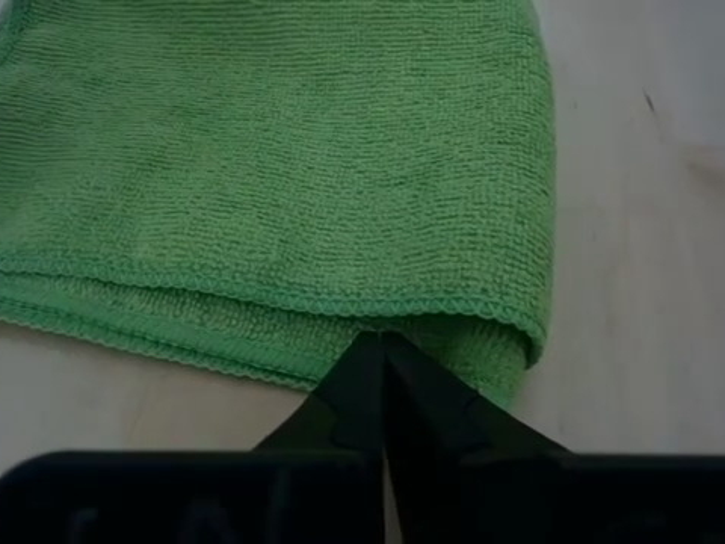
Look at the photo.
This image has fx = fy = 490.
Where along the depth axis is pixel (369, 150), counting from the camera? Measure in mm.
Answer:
approx. 138 millimeters
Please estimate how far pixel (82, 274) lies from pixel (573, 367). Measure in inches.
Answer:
approx. 4.8 inches
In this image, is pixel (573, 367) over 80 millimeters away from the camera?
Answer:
yep
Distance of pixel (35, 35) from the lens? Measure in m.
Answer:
approx. 0.166 meters
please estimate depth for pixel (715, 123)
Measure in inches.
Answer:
approx. 6.4 inches
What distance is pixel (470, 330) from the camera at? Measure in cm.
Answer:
approx. 10.5 centimeters
